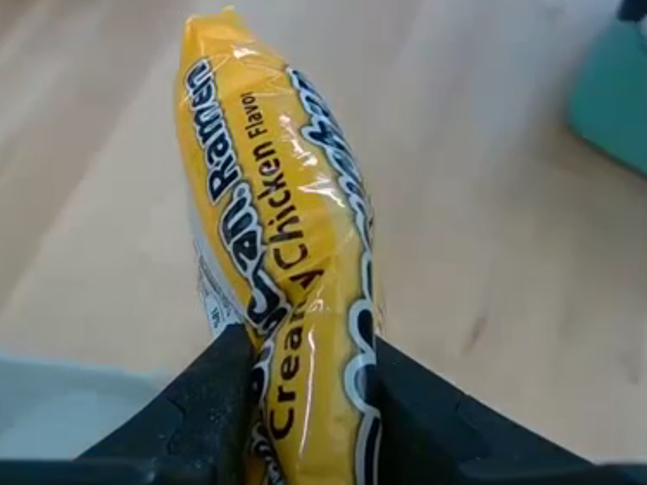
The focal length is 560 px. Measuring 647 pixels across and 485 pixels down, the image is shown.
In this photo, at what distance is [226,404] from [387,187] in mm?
284

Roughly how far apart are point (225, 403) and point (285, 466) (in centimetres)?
1.5

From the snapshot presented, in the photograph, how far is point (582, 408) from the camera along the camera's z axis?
323 millimetres

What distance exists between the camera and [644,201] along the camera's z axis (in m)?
0.382

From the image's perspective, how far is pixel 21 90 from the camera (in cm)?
31.4

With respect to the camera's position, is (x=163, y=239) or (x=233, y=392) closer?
(x=233, y=392)

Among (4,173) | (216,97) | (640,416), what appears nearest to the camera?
(216,97)

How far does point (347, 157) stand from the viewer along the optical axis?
0.363 feet

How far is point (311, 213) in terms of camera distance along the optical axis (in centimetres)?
9.7

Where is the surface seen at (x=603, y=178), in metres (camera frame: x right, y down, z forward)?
(0.174, -0.040, 0.382)

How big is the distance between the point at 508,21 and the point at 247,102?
358 millimetres

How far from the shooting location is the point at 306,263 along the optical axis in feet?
0.305

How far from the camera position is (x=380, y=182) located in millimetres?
346

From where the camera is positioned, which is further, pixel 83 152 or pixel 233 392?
pixel 83 152

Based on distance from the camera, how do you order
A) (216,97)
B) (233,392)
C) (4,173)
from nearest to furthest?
1. (233,392)
2. (216,97)
3. (4,173)

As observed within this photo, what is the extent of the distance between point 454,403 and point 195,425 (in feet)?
0.111

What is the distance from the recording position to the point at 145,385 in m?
0.273

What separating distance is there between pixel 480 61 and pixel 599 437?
242 millimetres

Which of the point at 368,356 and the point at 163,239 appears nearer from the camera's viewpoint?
the point at 368,356

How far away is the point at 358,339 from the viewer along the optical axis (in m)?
0.086

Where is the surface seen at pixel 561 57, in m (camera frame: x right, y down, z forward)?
(0.161, -0.127, 0.412)

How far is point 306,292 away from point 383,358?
1.6 centimetres

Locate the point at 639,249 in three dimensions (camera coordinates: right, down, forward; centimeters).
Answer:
(18.8, 0.4, 36.8)
